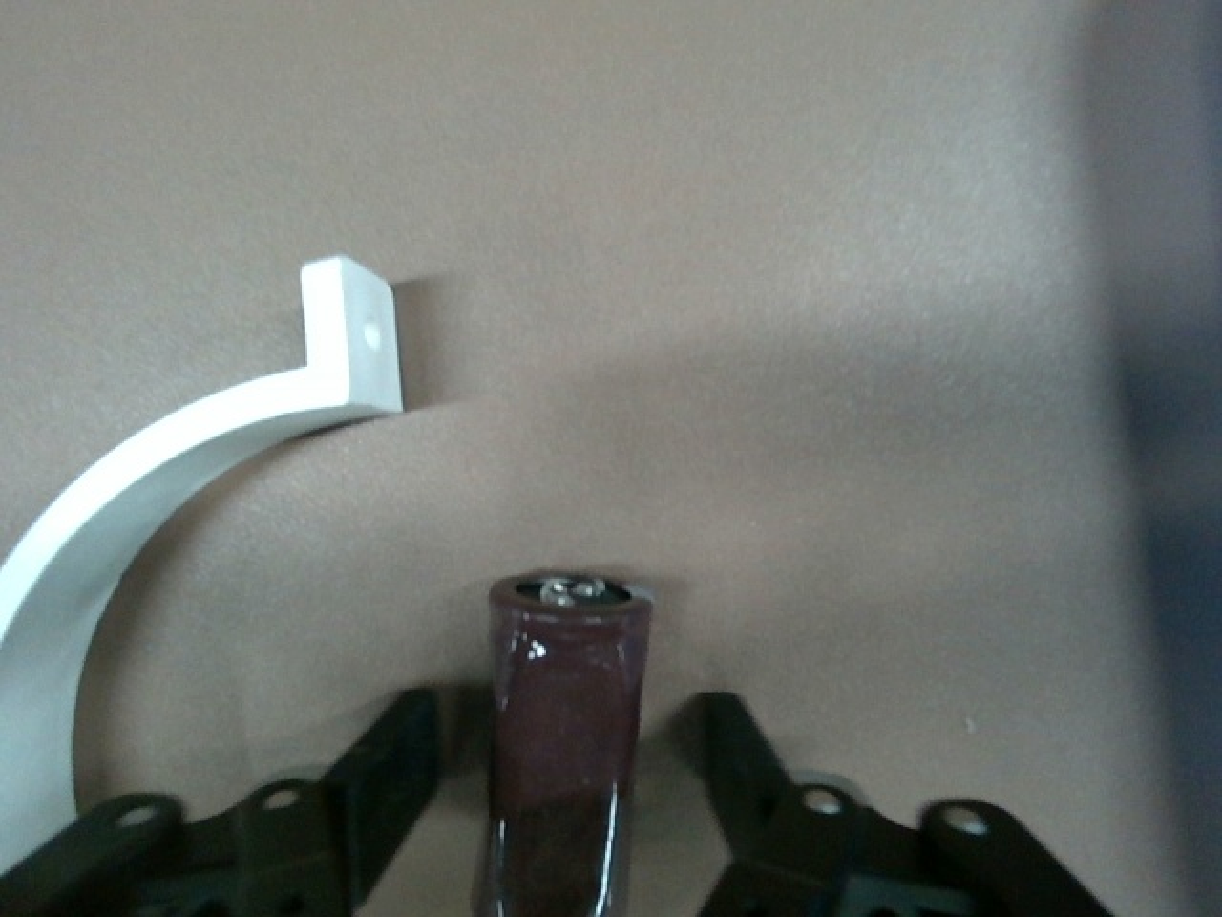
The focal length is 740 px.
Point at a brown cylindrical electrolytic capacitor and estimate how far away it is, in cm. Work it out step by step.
Pixel: (569, 635)
Opposite edges: (492, 743), (634, 749)
Size in pixels = √((634 - 492)² + (749 - 743)²) = 142 px
Real size ≈ 2.4 cm
Depth = focal length · real size / size in pixels = 740 · 2.4 / 142 = 12.5 cm
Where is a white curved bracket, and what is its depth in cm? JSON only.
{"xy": [62, 574], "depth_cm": 13.1}
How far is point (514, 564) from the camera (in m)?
0.15
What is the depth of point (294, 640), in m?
0.15
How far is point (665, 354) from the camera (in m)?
0.14
